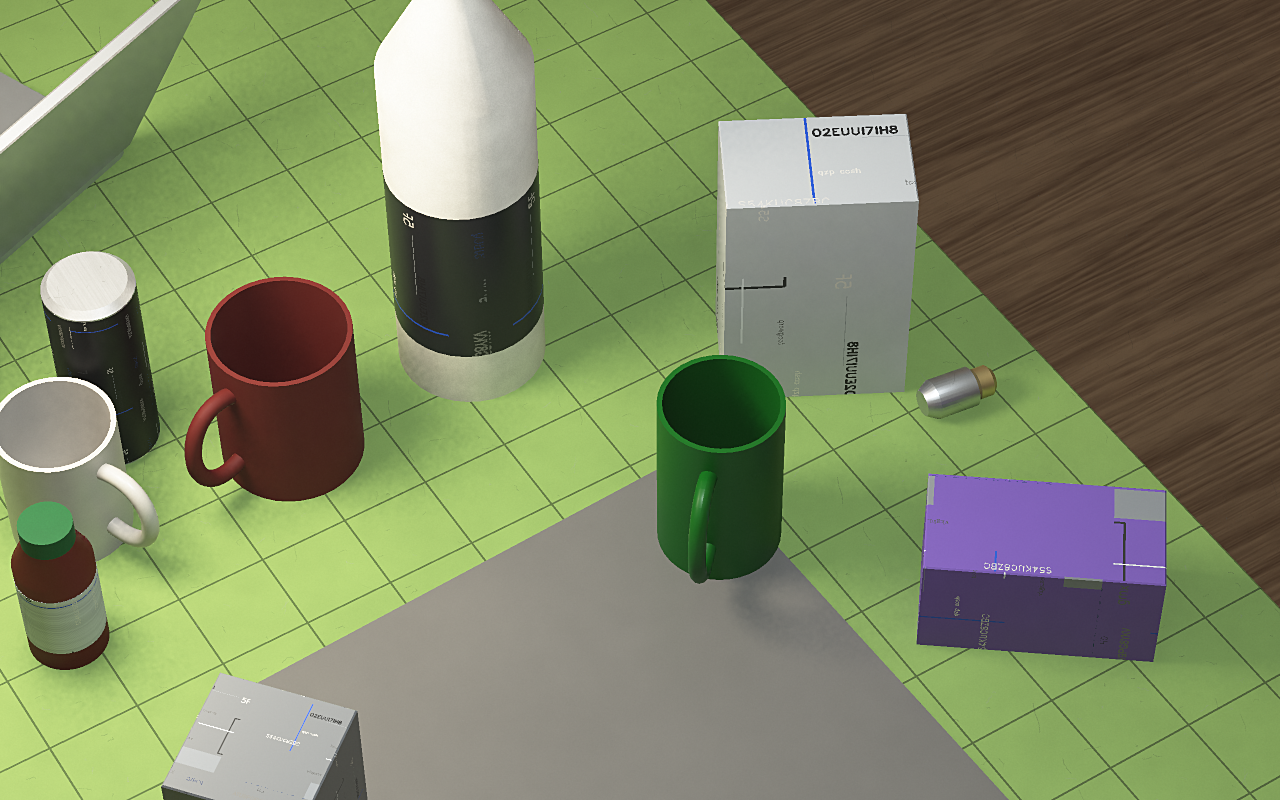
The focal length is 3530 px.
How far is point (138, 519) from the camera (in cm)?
202.5
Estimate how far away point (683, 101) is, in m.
2.246
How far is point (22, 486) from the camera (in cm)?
195.3
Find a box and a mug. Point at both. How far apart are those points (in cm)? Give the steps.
Box: pixel (1042, 567), depth ≈ 190.9 cm
Mug: pixel (280, 419), depth ≈ 197.8 cm
Gap across the image ≈ 42.7 cm
Depth gap = 197.8 - 190.9 = 6.9 cm
Total distance = √(gap across the image² + depth gap²) = √(42.7² + 6.9²) = 43.3 cm
